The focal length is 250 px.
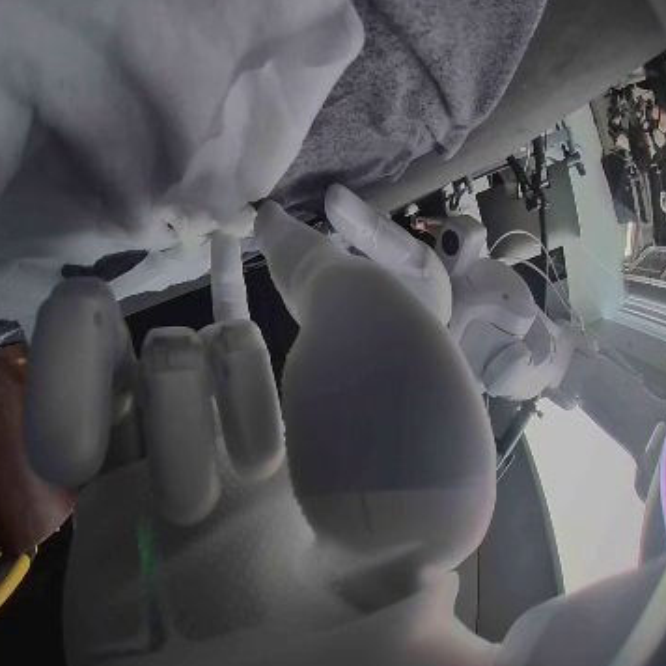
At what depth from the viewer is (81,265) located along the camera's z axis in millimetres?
74

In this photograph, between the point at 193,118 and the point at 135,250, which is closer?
the point at 193,118

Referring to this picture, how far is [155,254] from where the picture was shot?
4.55 inches

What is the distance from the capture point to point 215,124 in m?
0.054

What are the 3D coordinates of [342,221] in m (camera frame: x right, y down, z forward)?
(0.007, -0.058, 0.159)

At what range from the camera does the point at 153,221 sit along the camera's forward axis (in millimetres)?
82

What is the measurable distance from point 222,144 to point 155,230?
55mm

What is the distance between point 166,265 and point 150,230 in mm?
60

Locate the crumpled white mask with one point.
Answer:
[137,66]

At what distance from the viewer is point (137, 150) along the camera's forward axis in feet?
0.146

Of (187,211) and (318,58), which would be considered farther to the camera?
(187,211)

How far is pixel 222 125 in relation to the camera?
2.22 inches

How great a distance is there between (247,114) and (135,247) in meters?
0.083

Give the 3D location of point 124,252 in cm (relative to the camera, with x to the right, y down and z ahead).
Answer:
(-10.5, -3.2, 9.6)

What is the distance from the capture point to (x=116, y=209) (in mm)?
60

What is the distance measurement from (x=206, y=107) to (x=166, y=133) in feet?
0.040

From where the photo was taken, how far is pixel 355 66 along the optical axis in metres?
0.061
